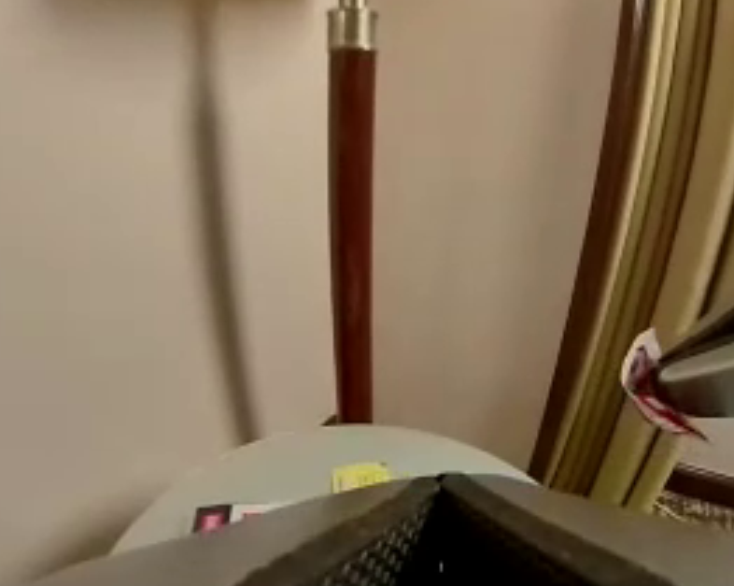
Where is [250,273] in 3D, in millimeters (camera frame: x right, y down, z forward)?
(-237, -38, 864)

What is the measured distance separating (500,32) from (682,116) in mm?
367

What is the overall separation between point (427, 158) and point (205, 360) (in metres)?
0.602

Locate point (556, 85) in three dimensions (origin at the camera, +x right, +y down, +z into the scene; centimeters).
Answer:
(32.6, -36.7, 64.4)

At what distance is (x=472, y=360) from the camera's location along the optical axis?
946mm

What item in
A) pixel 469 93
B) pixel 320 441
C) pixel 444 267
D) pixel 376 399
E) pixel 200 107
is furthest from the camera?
pixel 376 399

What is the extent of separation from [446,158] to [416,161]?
0.072 m

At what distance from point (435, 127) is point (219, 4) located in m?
0.459

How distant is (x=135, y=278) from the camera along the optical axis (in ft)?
2.149

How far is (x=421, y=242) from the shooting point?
0.921 m

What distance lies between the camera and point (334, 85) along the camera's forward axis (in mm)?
515

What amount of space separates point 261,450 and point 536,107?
702 mm

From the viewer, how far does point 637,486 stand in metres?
0.795

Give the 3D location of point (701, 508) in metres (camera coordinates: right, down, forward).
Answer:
(0.930, 0.651, 0.924)

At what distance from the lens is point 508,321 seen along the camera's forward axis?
0.858 m

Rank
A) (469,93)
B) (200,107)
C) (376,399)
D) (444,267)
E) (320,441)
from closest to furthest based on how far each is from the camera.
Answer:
(320,441)
(200,107)
(469,93)
(444,267)
(376,399)

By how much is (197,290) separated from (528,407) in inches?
28.79

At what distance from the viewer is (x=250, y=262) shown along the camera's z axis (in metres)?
0.855

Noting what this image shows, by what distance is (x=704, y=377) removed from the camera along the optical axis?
0.431ft

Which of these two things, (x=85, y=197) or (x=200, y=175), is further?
(x=200, y=175)

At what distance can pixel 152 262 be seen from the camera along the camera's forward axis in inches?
26.53

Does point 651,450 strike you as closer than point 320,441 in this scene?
No

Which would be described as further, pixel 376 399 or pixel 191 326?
pixel 376 399
